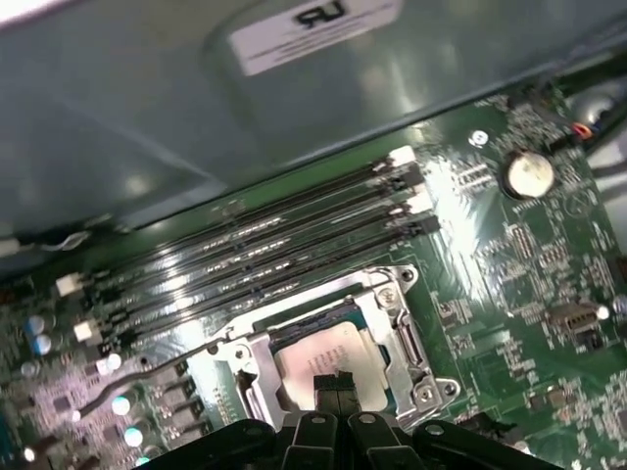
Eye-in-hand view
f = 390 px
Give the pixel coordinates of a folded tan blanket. not visible
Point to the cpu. [312, 359]
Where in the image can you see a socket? [401, 338]
